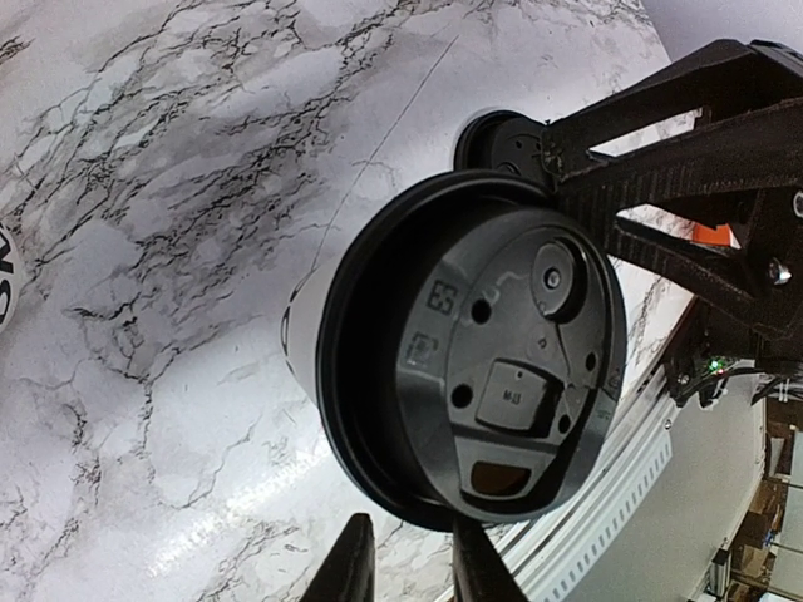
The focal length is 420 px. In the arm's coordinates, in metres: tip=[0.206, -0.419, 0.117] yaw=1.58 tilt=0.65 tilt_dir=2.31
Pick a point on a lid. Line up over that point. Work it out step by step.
Lid: pixel (477, 364)
Spot straight below the gripper: (298, 423)
Error right in the image ≈ 0.006 m
Error up in the image ≈ 0.042 m
Image right, in the arm's axes = (cos(yaw), sin(yaw)) = (cos(1.58), sin(1.58)) = (-0.009, 1.000)
Image up, in the arm's axes = (-sin(yaw), cos(yaw)) = (-1.000, -0.009)
Move = error right × image right + error up × image up = 0.006 × (-0.009, 1.000) + 0.042 × (-1.000, -0.009) = (-0.042, 0.006) m
Target = tip + move = (0.206, -0.419) + (-0.042, 0.006) = (0.164, -0.413) m
Length of the move = √((-0.042)² + 0.006²) = 0.042 m
Lined up to begin with (within 0.02 m)? 0.042 ≥ 0.02, so no
